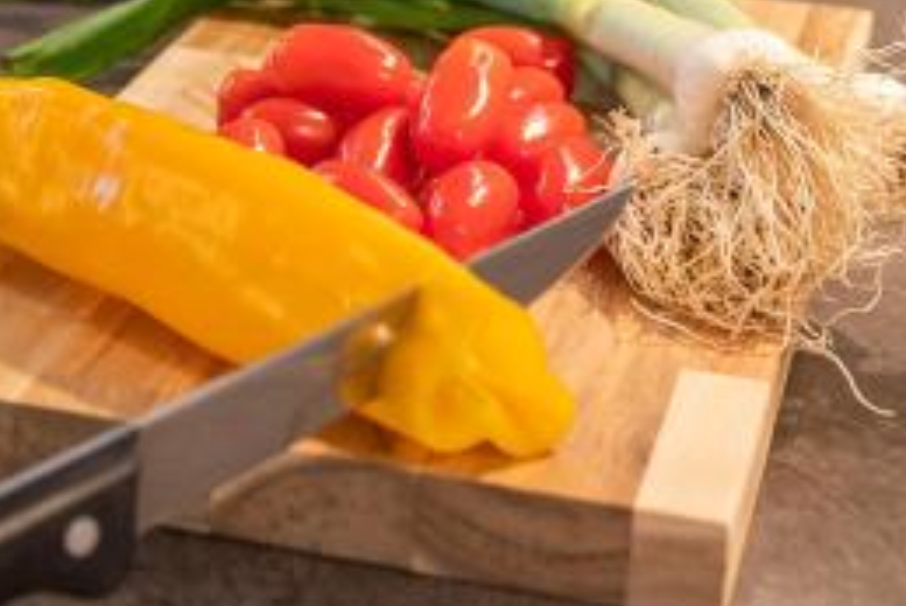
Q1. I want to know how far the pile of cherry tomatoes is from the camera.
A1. The depth is 1.36 m.

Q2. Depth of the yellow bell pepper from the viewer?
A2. About 1.27 m.

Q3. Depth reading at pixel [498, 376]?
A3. Approximately 1.24 m.

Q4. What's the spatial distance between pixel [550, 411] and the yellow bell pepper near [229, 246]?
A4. About 0.11 m, straight-line.

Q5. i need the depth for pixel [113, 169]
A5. 1.30 m or so.

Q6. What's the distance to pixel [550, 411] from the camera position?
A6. Approximately 1.25 m.

